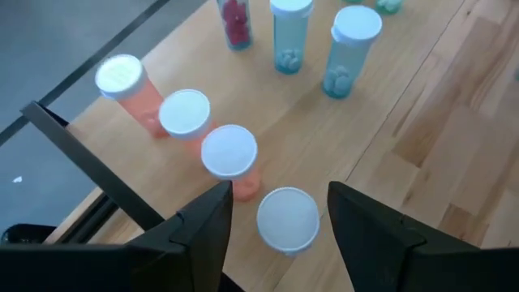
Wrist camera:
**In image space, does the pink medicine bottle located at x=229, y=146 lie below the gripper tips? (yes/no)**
No.

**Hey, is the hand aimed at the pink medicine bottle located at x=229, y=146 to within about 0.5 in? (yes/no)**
no

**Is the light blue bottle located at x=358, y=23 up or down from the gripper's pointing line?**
It's up in the gripper's frame.

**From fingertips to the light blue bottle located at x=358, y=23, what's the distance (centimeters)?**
10.4 cm in a straight line.

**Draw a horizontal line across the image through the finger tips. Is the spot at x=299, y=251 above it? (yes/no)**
No.

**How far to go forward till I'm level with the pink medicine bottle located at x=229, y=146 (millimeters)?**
I'd say 18 mm.

